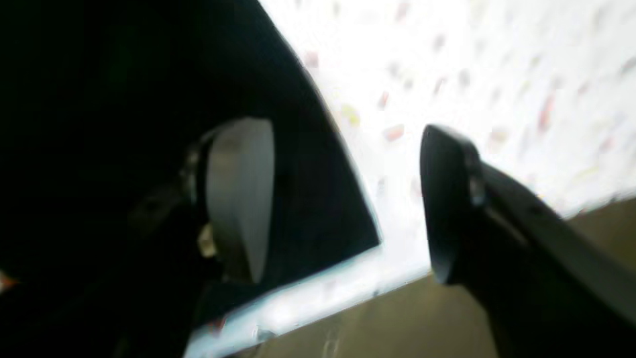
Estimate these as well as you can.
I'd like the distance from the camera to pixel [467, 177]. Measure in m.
0.08m
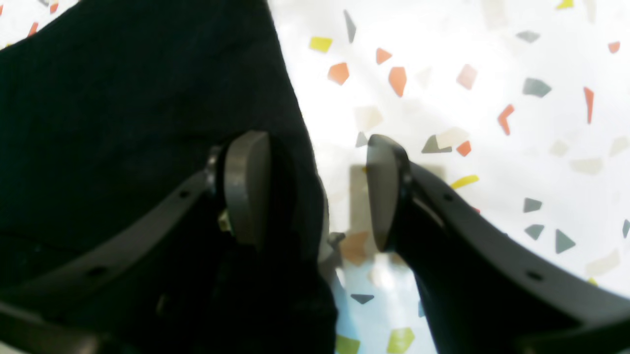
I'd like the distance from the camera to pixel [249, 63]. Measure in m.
0.10m
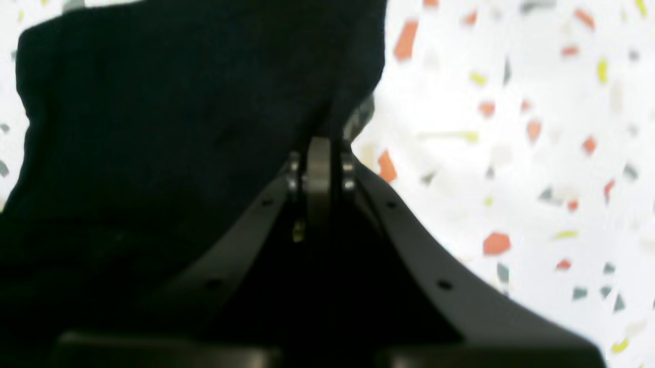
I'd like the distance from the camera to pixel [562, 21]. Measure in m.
0.13m
